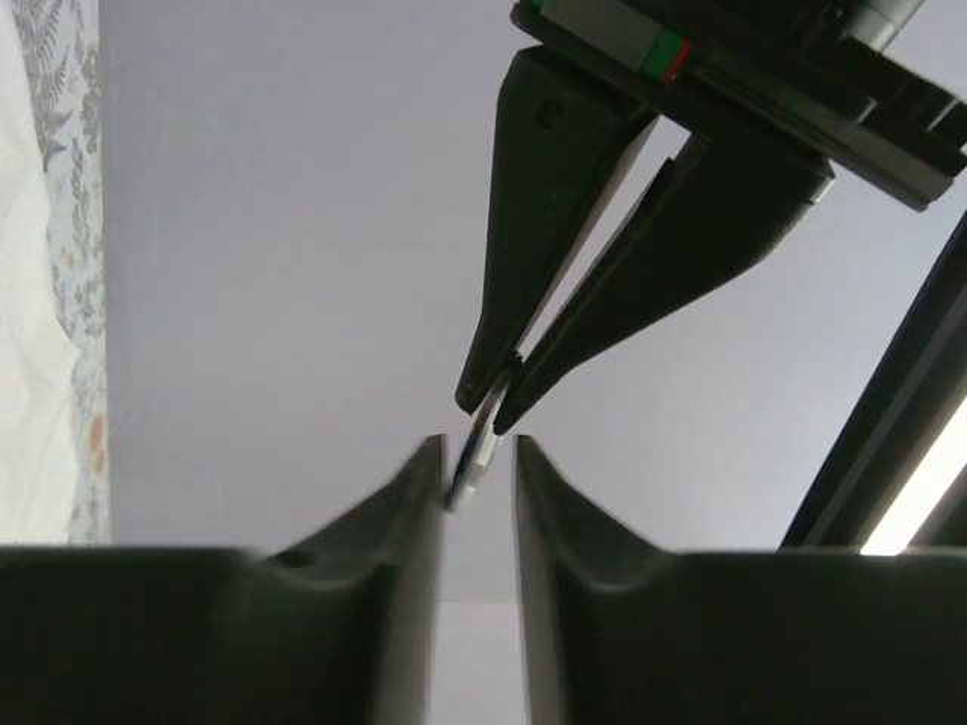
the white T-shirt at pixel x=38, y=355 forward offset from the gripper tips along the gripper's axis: 17.0 cm.
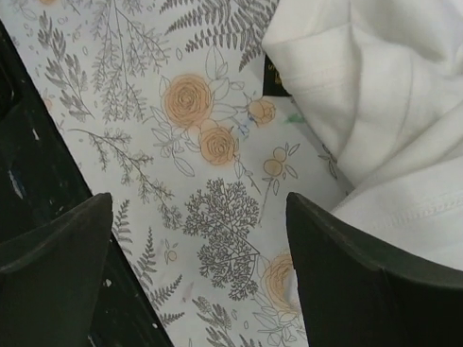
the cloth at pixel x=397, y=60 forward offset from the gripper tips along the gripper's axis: 7.1 cm.
